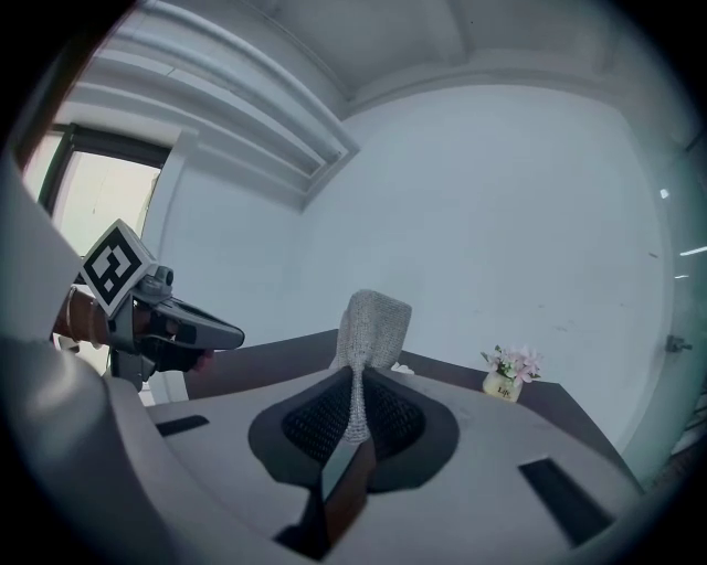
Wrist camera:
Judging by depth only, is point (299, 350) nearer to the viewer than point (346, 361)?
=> No.
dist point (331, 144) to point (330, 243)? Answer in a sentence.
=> The distance separating point (331, 144) and point (330, 243) is roughly 83.3 centimetres.
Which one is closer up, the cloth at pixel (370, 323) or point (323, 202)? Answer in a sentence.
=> For the cloth at pixel (370, 323) versus point (323, 202), closer to the camera is the cloth at pixel (370, 323).
